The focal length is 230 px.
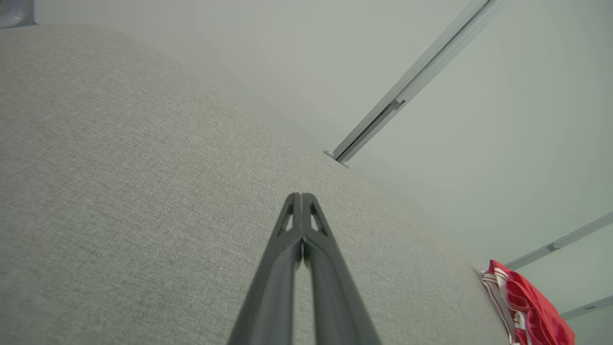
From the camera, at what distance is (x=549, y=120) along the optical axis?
2.283 feet

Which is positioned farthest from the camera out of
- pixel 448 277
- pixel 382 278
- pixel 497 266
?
pixel 497 266

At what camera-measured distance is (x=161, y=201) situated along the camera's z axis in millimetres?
188

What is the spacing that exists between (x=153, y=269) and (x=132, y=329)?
0.037 metres

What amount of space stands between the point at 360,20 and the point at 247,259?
646mm

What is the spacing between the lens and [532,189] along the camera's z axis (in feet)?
2.784

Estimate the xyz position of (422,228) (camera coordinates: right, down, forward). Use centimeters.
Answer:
(24.5, 10.0, 50.3)

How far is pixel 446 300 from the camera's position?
1.184 ft

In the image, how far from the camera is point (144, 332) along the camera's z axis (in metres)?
0.134

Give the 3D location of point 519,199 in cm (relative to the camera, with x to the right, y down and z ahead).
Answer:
(81.2, 6.4, 87.9)

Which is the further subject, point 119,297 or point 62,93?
point 62,93

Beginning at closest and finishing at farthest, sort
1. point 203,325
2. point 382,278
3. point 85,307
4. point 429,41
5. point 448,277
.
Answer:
point 85,307 < point 203,325 < point 382,278 < point 448,277 < point 429,41

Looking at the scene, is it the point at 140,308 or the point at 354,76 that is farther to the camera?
the point at 354,76

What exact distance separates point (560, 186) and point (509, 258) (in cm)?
42.8

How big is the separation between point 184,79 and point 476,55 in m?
0.721

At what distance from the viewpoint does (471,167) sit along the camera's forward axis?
0.815m

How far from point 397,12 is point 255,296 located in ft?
2.388

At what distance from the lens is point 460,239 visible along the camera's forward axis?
1.031 m

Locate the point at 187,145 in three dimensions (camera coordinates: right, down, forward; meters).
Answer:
(-0.128, -0.039, 0.244)

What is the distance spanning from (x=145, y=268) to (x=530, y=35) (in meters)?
0.916

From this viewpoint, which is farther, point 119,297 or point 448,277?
point 448,277

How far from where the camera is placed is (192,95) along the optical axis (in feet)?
1.040

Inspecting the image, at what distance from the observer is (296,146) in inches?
15.73
